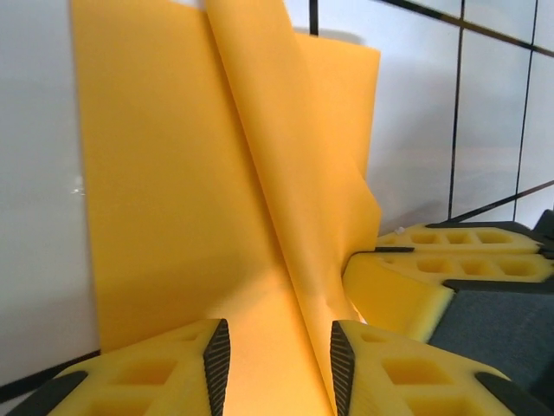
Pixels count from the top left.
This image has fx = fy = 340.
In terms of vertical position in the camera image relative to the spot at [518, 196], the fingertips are further down.
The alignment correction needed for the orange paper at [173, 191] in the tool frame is 28mm to the left and 37mm up.
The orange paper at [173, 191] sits 48mm from the gripper's fingertips.
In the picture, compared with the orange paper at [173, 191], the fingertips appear lower.
